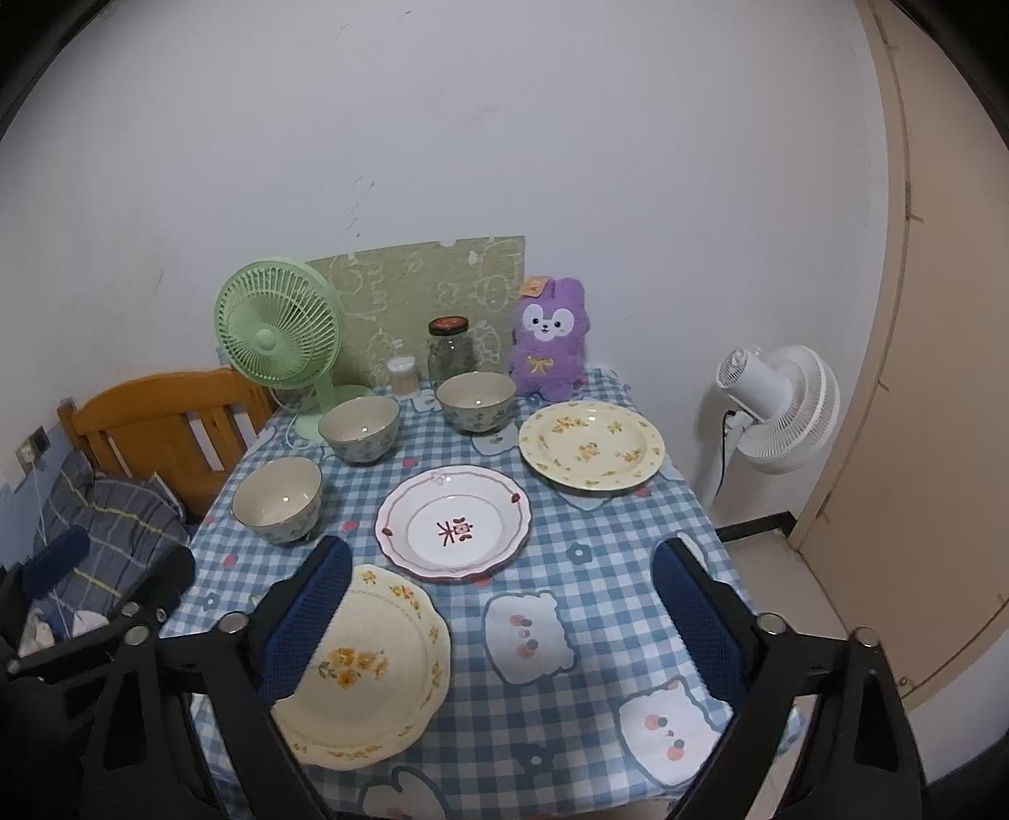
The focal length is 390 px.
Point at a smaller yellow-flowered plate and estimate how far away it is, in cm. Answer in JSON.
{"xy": [586, 445], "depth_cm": 56.3}
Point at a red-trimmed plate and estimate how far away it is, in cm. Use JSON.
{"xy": [453, 522], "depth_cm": 44.9}
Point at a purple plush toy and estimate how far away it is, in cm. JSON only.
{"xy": [552, 323], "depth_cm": 64.1}
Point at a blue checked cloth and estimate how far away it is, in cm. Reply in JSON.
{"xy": [541, 747], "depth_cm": 23.6}
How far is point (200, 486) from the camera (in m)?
0.841
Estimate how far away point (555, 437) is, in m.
0.570
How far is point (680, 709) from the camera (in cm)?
24.5
